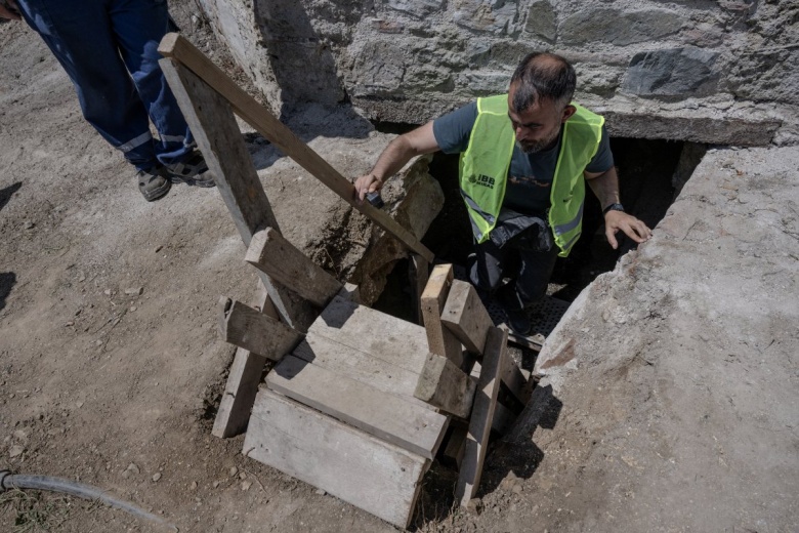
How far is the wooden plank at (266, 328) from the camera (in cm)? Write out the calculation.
Edges: (219, 304), (299, 342)
Physical size ≈ 33.4 cm
Apparent size = sqrt((299 - 219)^2 + (342 - 304)^2) = 89 px
Focal length ≈ 540 px
Depth = focal length * physical size / apparent size = 540 * 33.4 / 89 = 202.7 cm
